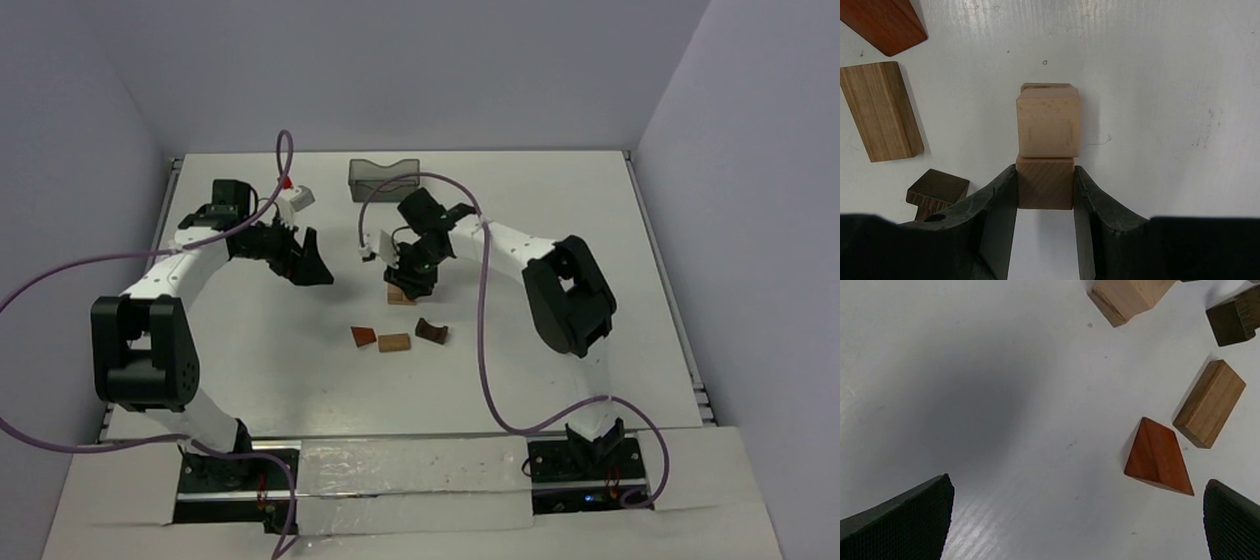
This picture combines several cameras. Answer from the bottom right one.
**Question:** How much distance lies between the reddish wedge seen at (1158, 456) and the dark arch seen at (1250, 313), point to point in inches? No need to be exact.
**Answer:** ~5in

